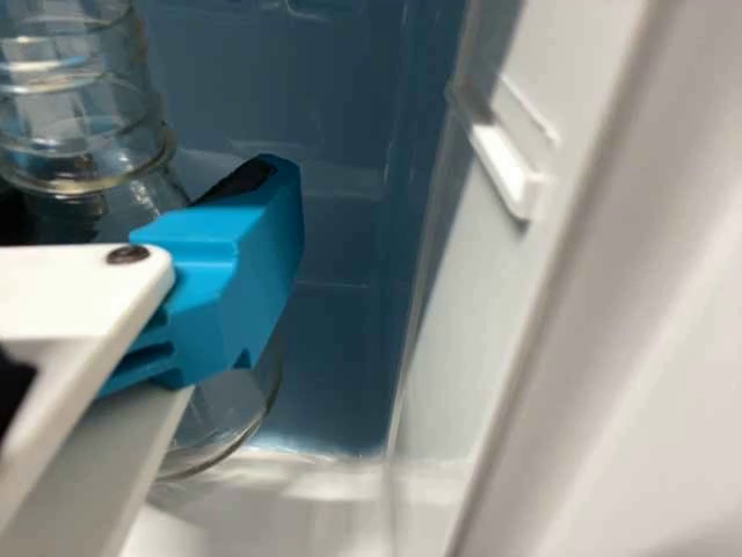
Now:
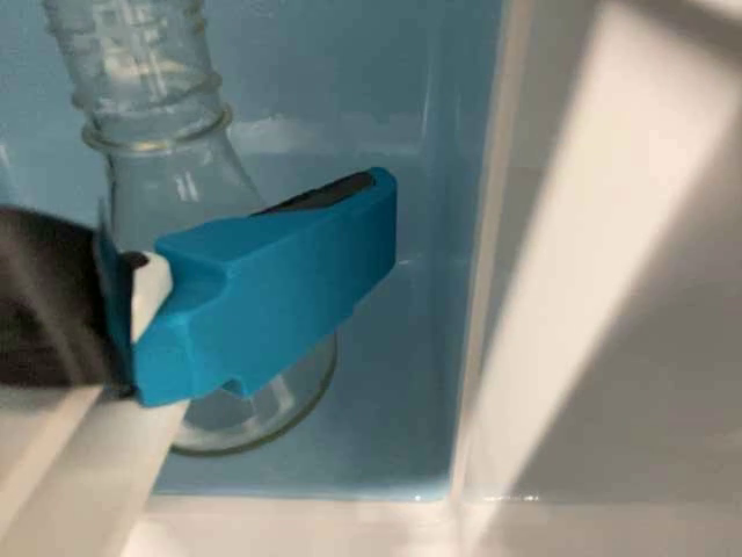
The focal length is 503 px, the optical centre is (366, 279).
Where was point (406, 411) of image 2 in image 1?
[350, 396]
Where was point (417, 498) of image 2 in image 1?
[359, 456]
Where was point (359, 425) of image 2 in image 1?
[314, 405]
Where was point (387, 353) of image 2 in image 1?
[338, 355]
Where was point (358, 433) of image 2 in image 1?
[313, 411]
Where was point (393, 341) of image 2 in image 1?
[343, 346]
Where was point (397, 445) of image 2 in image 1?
[342, 420]
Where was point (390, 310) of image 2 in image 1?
[342, 323]
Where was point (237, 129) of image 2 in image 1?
hidden
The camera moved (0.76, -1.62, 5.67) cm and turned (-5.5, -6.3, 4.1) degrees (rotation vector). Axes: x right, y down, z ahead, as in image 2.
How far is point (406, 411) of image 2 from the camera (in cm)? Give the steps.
Match in image 1: (350, 396)
Lens distortion: small
Corrected for the turn = (350, 396) rotated by (5.5, 6.3, -4.1) degrees = (412, 345)
Shift in y = 345 - 411 = -66 px
Pixels from centre = 345 - 279 = 66 px
Depth = (focal length × move down - pixels from centre × move ahead) / shift = (503 × (-1.62) - 66 × 5.67) / (-66) = (-814.86 - 374.22) / (-66) = -1189.08 / (-66) = 18.0 cm
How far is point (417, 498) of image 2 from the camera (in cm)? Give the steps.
Match in image 1: (359, 456)
Lens distortion: small
Corrected for the turn = (359, 456) rotated by (5.5, 6.3, -4.1) degrees = (425, 402)
Shift in y = 402 - 498 = -96 px
Pixels from centre = 402 - 279 = 123 px
Depth = (focal length × move down - pixels from centre × move ahead) / shift = (503 × (-1.62) - 123 × 5.67) / (-96) = (-814.86 - 697.41) / (-96) = -1512.27 / (-96) = 15.8 cm
